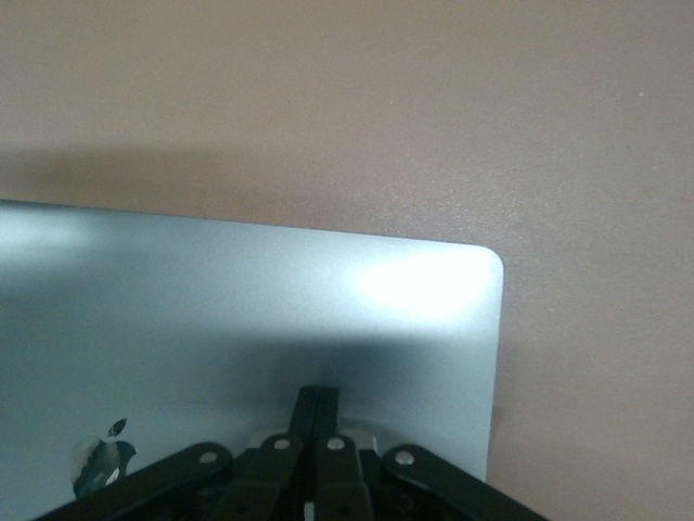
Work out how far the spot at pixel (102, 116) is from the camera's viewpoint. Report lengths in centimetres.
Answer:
I'd estimate 19.9 centimetres.
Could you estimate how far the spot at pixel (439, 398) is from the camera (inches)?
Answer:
I'd estimate 6.3 inches.
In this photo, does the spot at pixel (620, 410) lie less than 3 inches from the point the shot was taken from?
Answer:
nope
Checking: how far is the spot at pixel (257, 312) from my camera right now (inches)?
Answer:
Its depth is about 6.7 inches.
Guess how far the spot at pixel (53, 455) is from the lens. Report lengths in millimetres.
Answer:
Close to 174 millimetres.
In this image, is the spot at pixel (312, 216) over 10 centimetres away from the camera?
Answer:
yep
